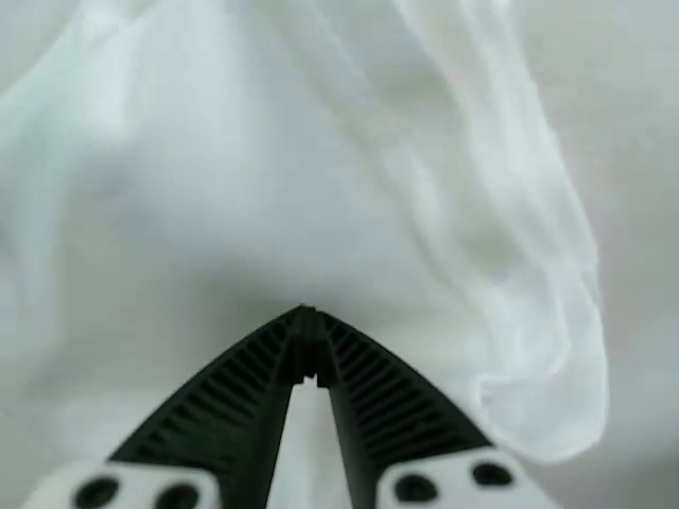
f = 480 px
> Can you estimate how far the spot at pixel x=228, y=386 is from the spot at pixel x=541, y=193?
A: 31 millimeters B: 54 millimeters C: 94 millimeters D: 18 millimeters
C
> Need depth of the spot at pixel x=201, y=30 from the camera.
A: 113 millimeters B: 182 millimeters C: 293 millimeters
A
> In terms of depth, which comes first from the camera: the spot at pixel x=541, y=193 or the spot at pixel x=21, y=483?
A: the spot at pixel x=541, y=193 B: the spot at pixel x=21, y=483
A
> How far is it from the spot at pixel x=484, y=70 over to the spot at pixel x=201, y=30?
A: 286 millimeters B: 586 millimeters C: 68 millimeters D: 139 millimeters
C
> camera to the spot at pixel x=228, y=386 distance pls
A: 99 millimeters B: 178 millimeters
A
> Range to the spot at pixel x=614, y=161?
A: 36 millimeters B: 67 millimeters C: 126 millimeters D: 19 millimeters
C
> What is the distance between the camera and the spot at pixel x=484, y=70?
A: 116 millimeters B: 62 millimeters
A
